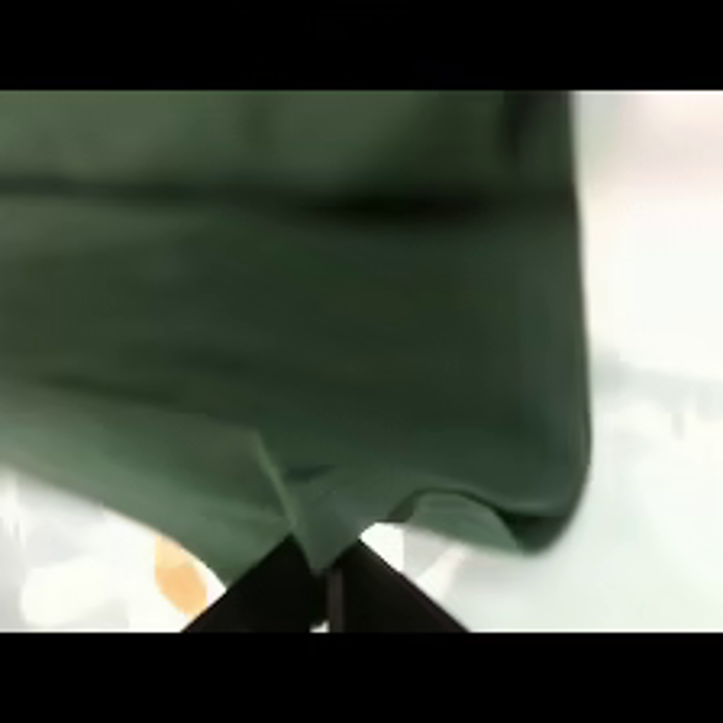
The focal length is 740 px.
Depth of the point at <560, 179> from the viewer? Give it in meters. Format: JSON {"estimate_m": 0.196}
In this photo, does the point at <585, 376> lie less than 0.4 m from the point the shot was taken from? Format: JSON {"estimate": true}
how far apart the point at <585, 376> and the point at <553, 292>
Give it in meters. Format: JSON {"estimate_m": 0.026}
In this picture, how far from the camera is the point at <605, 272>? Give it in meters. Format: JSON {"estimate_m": 0.196}
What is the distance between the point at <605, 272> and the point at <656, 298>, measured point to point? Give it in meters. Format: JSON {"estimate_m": 0.015}
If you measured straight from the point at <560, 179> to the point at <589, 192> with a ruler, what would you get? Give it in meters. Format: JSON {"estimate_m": 0.009}
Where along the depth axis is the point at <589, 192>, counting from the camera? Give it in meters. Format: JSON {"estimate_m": 0.191}
